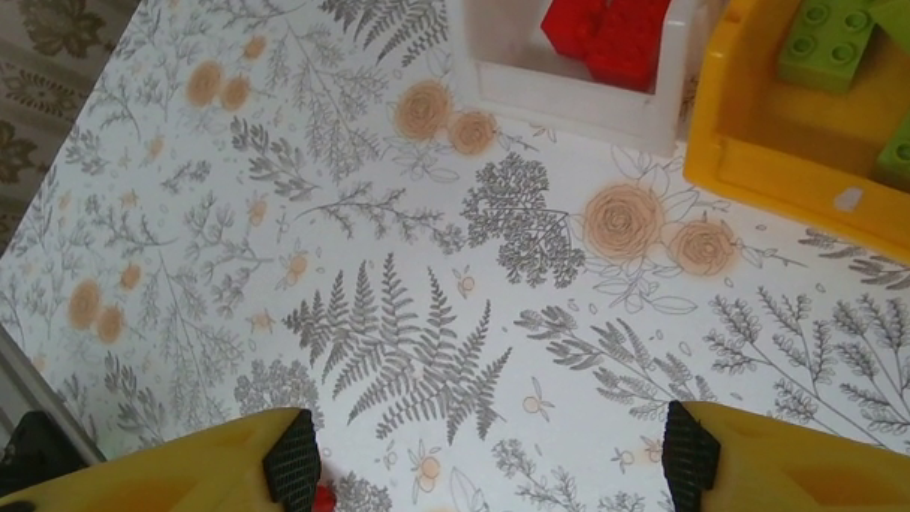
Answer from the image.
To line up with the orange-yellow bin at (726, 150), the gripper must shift right.
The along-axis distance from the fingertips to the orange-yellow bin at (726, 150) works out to 16 cm.
